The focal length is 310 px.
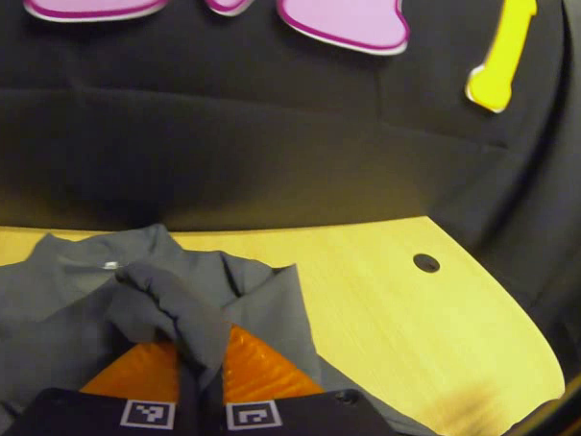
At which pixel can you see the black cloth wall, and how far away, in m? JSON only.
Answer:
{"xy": [166, 148], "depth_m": 0.285}

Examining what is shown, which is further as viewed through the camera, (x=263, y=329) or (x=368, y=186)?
(x=368, y=186)

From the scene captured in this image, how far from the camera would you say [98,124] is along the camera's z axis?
0.233 m

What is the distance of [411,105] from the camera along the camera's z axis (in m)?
0.339

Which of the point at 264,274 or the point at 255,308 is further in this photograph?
the point at 264,274

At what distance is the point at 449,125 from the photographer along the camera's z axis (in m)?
0.394

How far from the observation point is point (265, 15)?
0.669 ft

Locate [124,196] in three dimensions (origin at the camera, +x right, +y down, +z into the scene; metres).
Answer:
(-0.194, -0.026, 0.323)

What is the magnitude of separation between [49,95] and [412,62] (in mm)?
377

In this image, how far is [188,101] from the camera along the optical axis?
24.9 cm

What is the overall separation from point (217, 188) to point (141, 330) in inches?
10.36

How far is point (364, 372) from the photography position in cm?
30.5

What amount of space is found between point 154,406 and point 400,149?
1.366 feet

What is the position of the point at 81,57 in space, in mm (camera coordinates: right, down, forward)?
(-163, -150, 175)

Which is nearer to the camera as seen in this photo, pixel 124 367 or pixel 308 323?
pixel 124 367

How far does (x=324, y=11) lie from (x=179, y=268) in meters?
0.369

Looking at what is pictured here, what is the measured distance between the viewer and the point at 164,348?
111 millimetres

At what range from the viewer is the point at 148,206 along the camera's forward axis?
1.152ft
